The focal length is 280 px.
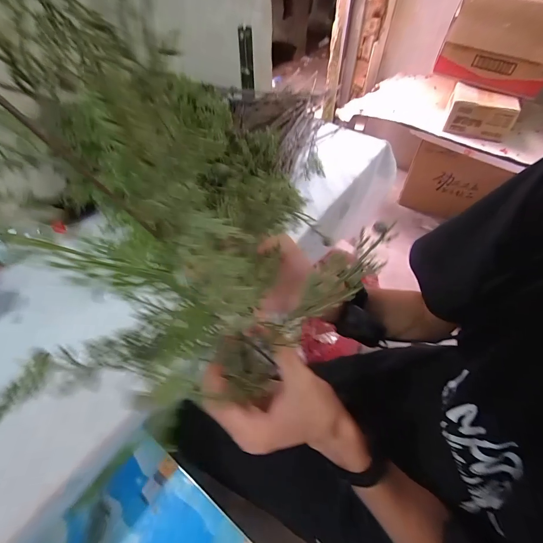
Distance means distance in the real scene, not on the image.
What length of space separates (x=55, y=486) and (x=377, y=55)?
1.981 metres

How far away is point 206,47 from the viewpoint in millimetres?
810

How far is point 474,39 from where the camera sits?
1.023 m

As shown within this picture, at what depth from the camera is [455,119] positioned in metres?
1.108

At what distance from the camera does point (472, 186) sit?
4.538 feet

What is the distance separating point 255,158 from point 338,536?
68.9 centimetres

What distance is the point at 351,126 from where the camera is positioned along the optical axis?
1.391 m

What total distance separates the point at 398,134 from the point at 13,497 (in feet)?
5.214

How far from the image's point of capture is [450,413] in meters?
0.300

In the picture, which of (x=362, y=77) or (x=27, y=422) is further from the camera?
(x=362, y=77)

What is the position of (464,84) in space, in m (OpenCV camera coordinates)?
(0.767, -0.744, 1.131)

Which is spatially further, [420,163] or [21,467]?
[420,163]

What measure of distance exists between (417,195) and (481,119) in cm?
46.7

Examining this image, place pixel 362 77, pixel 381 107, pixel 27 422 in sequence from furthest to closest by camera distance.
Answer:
1. pixel 362 77
2. pixel 381 107
3. pixel 27 422

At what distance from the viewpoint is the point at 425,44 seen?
1453 mm

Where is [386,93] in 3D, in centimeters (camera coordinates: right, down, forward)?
(56.5, -87.6, 139.6)

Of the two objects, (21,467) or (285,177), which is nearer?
(21,467)

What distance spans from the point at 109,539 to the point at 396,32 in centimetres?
205.4

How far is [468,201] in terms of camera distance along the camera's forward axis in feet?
4.715

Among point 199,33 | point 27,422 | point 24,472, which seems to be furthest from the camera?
point 199,33

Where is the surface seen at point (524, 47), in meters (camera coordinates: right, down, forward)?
(0.894, -0.791, 1.005)

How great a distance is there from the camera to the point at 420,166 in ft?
4.606

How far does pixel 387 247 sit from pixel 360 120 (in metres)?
0.626
